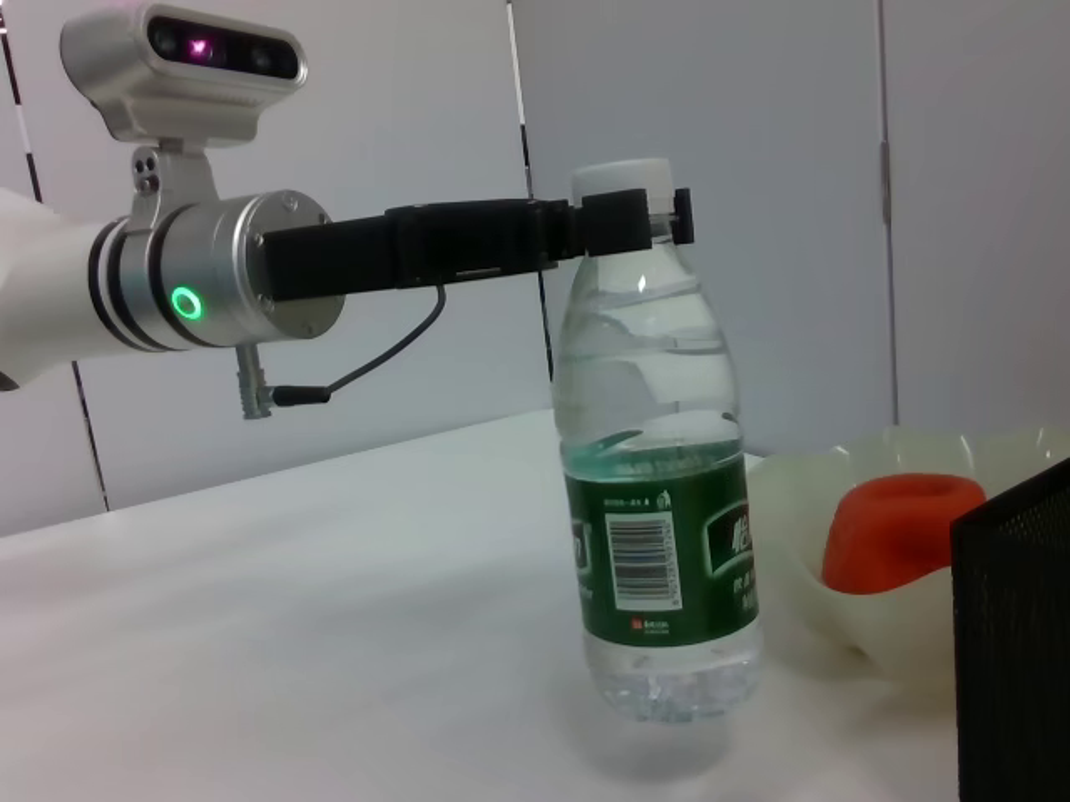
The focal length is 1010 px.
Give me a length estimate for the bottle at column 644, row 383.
Somewhere around 17.9 cm.

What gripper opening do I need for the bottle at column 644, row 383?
Best guess: 5.7 cm.

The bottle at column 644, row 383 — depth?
The bottle at column 644, row 383 sits about 31.6 cm away.

